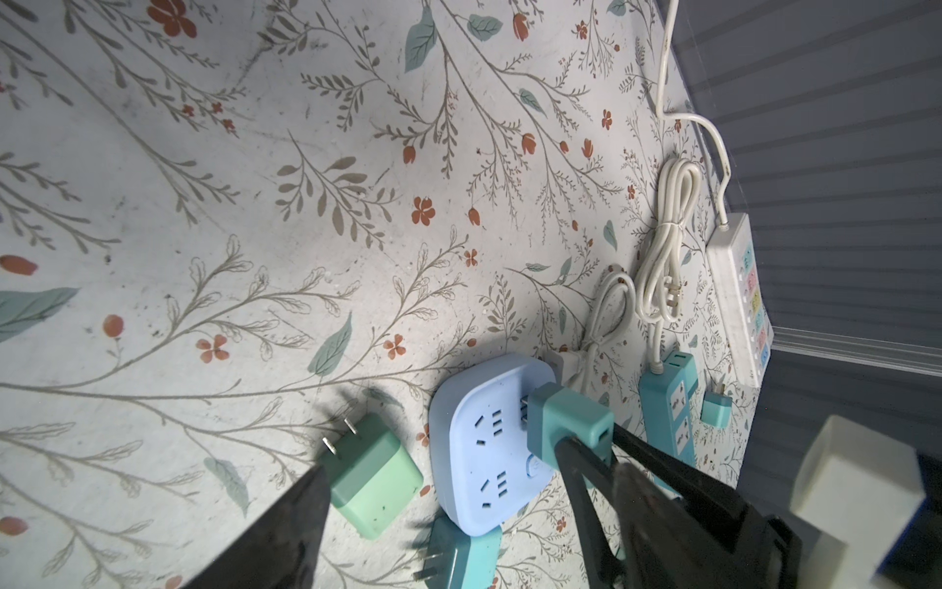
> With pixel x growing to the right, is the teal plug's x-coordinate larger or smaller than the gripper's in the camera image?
larger
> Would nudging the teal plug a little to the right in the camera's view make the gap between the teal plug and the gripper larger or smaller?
larger
